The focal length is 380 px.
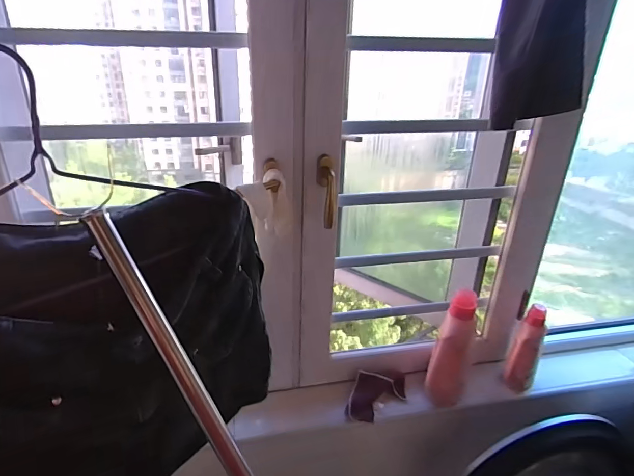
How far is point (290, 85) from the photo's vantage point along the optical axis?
2.371 feet

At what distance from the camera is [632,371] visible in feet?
3.617

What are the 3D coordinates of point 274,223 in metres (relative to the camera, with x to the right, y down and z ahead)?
(-0.091, -0.029, 0.789)

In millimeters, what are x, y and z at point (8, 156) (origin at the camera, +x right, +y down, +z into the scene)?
(-585, -155, 679)

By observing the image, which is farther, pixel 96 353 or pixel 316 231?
pixel 316 231

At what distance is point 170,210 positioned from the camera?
386 mm

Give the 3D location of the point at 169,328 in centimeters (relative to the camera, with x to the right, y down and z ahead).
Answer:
(-13.6, 8.4, 33.9)

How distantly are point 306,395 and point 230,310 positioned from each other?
68.2cm

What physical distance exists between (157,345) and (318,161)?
54.7 cm

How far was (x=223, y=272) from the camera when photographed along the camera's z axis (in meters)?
0.419

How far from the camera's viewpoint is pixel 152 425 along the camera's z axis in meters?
0.474

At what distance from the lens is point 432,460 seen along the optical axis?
1.035 m

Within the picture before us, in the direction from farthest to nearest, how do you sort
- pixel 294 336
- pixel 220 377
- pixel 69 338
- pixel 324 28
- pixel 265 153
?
pixel 294 336, pixel 265 153, pixel 324 28, pixel 220 377, pixel 69 338

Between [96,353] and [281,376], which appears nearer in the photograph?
[96,353]

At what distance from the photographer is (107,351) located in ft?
1.190

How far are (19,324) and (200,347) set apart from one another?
177 mm

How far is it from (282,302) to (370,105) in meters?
1.140

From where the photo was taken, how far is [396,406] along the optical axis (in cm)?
102.0

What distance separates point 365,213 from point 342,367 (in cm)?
57.8

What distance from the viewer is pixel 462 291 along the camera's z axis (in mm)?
916

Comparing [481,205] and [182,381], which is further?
[481,205]

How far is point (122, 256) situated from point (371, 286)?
1.193m

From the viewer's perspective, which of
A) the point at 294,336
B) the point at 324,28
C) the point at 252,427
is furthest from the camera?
the point at 252,427
